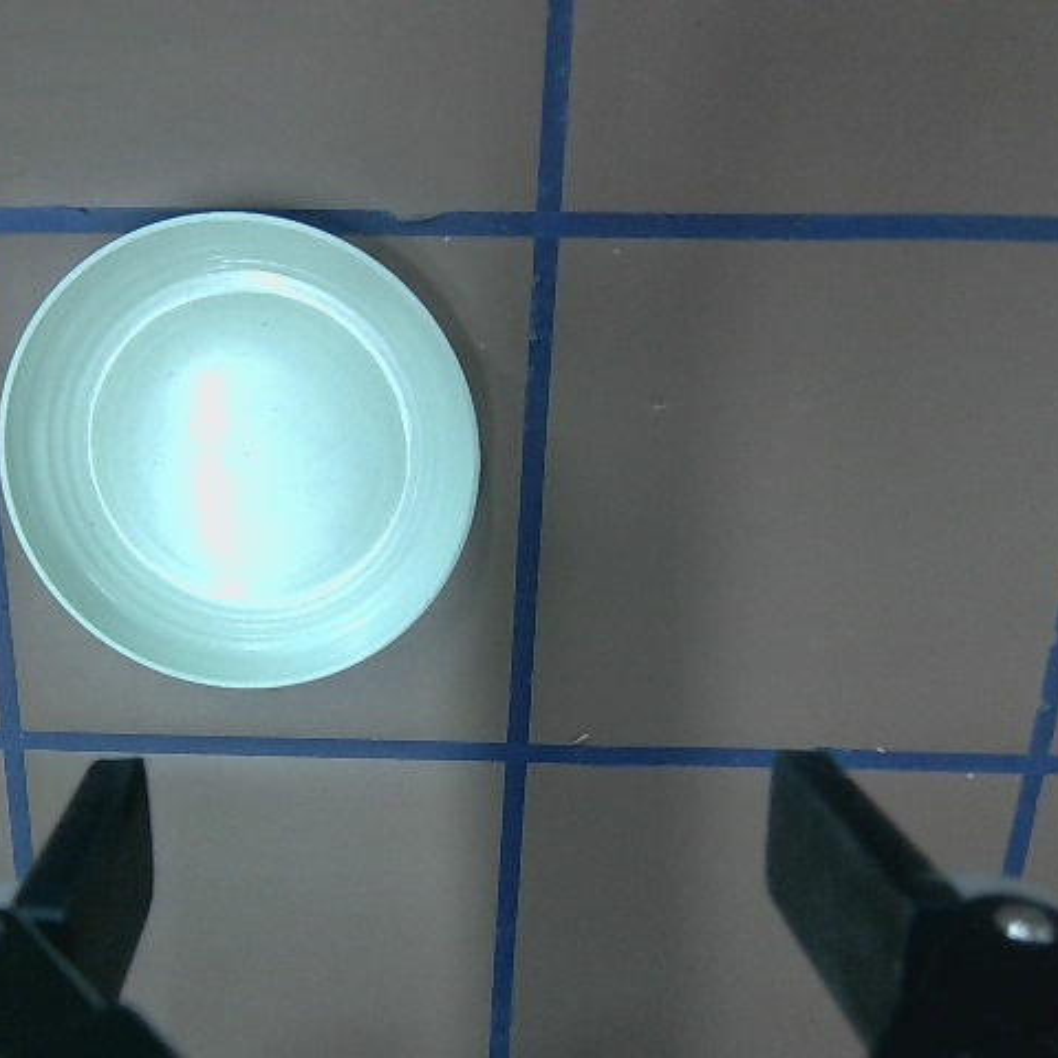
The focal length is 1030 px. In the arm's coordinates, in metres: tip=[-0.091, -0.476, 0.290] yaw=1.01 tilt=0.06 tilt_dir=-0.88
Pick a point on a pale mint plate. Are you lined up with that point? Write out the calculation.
Pale mint plate: pixel (241, 430)
Where the gripper would land: (438, 444)
Offset right in the picture ≈ -0.082 m
Offset up in the picture ≈ 0.005 m
Picture right, in the arm's axes = (cos(yaw), sin(yaw)) = (cos(1.01), sin(1.01)) = (0.532, 0.847)
Picture up, in the arm's axes = (-sin(yaw), cos(yaw)) = (-0.847, 0.532)
Move = offset right × picture right + offset up × picture up = -0.082 × (0.532, 0.847) + 0.005 × (-0.847, 0.532) = (-0.048, -0.067) m
Goal = tip + move = (-0.091, -0.476) + (-0.048, -0.067) = (-0.139, -0.543) m
Length of the move = √((-0.048)² + (-0.067)²) = 0.082 m
Lined up (within 0.02 m)? 0.082 ≥ 0.02, so no
